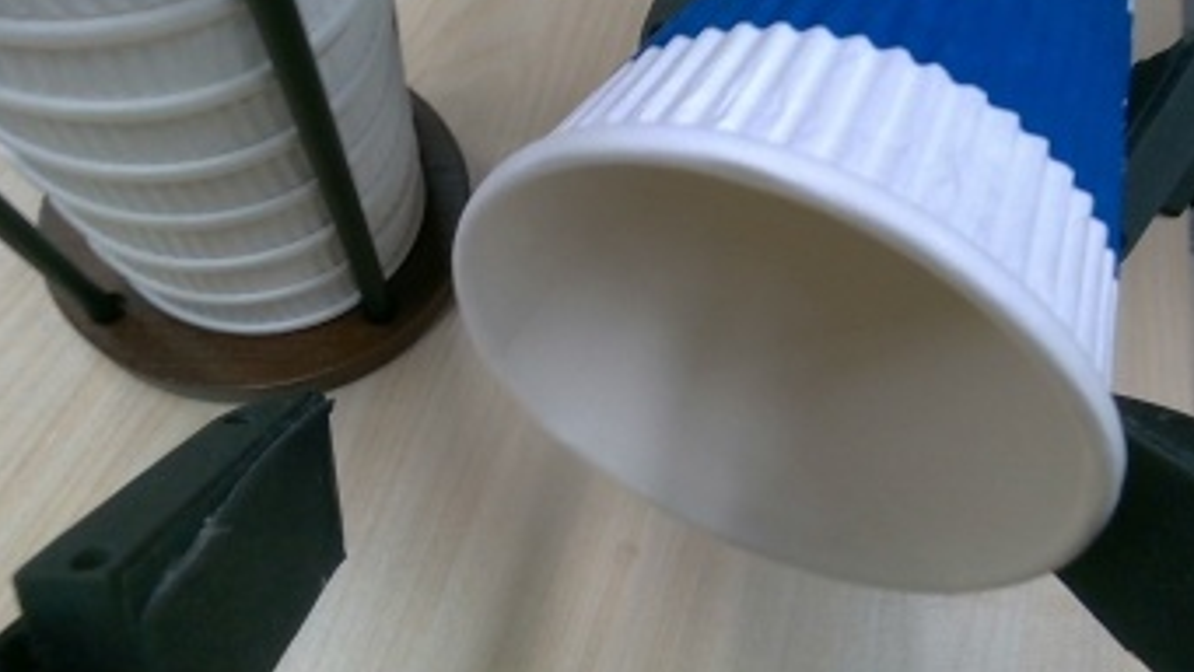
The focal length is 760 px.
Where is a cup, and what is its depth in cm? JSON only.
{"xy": [887, 89], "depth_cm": 6.9}
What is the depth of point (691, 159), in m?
0.065
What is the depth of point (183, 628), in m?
0.063
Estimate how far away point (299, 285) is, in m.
0.171
